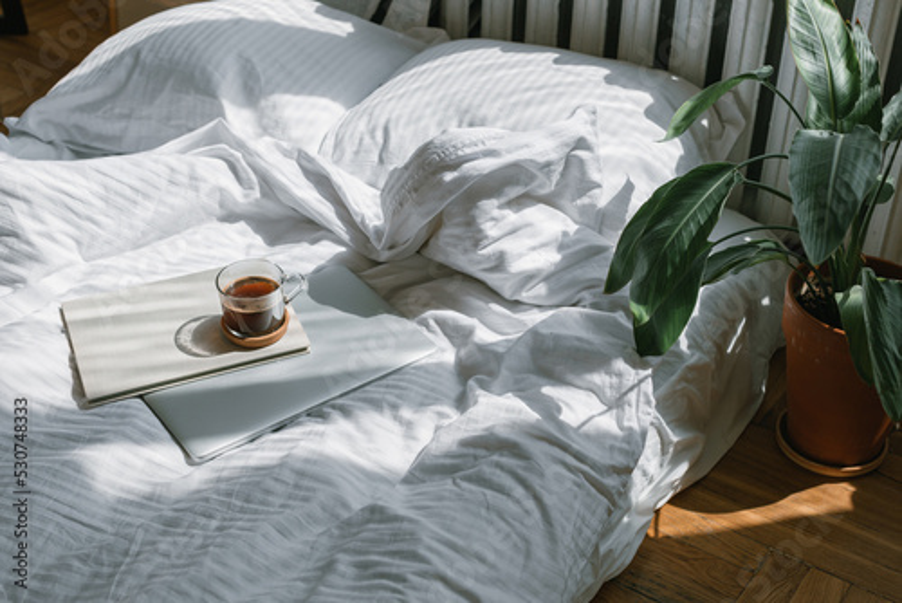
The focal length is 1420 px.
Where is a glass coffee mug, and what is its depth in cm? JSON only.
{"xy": [257, 300], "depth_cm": 171.3}
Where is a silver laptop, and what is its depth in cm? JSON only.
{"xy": [303, 378], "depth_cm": 173.3}
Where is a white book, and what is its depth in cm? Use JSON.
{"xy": [159, 338], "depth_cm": 176.2}
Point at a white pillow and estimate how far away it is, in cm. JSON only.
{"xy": [525, 105], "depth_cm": 212.6}
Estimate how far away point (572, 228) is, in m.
1.908
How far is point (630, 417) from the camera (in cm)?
169.1
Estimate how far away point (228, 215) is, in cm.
204.5
